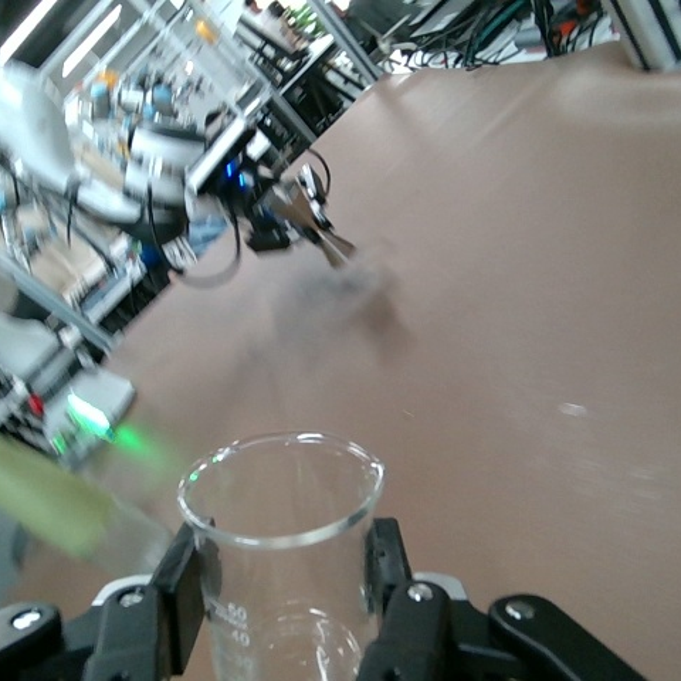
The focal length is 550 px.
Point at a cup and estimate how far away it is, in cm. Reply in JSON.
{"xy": [278, 507], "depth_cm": 16.7}
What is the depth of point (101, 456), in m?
1.058
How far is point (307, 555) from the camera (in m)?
0.127
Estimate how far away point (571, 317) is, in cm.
42.7
